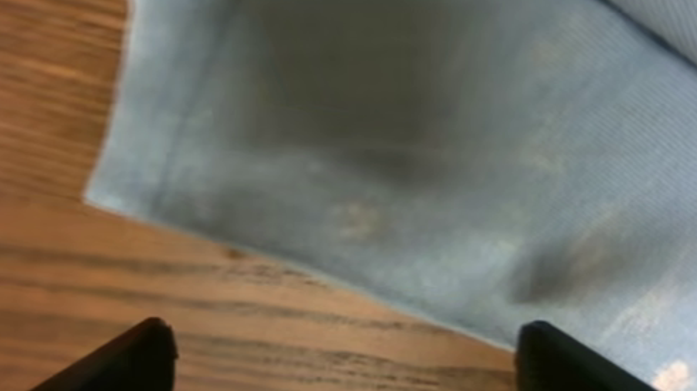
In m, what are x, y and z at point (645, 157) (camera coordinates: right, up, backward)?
(0.062, 0.008, -0.095)

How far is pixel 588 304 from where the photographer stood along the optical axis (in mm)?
111

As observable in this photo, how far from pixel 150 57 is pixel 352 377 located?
0.10m

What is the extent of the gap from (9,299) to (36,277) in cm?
1.3

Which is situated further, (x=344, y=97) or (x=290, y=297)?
(x=290, y=297)

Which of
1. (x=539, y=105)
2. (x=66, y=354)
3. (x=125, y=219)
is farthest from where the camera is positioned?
(x=66, y=354)

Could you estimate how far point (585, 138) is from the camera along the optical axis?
0.10m

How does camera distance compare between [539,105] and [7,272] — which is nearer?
[539,105]

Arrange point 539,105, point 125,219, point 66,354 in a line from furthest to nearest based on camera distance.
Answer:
point 66,354 → point 125,219 → point 539,105

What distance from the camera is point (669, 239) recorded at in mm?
102

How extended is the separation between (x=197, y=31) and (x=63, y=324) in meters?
0.09

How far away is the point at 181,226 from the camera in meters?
0.11

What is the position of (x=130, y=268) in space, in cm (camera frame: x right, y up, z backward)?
(-5.7, -1.9, -12.1)

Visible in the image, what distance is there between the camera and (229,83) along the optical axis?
98 millimetres

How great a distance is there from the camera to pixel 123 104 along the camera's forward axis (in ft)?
0.34

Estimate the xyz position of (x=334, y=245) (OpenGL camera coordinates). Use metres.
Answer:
(-0.003, -0.012, -0.111)

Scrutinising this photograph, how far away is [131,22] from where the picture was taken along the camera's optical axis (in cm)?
9.5

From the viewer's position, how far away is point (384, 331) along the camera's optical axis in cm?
12.0

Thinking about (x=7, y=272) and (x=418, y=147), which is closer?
(x=418, y=147)

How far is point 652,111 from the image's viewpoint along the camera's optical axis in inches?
3.60

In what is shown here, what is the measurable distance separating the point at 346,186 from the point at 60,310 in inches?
3.57

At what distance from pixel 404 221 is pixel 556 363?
0.04 m

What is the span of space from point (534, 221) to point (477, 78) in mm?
35
